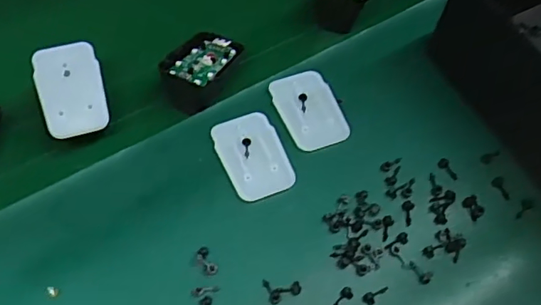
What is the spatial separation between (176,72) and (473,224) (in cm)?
24.1

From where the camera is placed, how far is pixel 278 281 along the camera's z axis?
0.348 m

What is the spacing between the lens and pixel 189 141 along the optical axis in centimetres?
40.0

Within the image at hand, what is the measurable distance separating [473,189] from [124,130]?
0.259 meters

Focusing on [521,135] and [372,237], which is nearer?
[372,237]

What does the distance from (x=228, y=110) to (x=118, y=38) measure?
0.153 m

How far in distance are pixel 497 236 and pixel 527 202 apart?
0.124ft

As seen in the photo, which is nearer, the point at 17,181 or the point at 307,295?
the point at 307,295

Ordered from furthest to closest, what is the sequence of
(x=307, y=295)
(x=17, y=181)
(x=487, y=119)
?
(x=487, y=119) → (x=17, y=181) → (x=307, y=295)

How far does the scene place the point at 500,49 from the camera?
0.416 metres

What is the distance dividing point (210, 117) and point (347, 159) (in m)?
0.109

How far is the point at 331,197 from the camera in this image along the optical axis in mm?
382

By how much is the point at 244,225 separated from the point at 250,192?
0.024 meters

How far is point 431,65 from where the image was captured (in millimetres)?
451

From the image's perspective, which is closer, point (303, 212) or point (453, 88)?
point (303, 212)

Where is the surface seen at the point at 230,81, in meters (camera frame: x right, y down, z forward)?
(-0.032, -0.057, 0.433)

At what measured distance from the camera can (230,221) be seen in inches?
14.50

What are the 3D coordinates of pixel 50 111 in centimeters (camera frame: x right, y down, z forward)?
(-15.8, -2.9, 38.7)

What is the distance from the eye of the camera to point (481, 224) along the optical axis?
1.244 feet

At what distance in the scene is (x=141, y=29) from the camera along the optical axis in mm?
522

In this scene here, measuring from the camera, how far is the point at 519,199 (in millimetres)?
390

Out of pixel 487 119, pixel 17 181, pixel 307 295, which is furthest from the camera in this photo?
pixel 487 119

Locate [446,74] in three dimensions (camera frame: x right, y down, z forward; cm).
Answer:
(14.6, -6.5, 44.7)
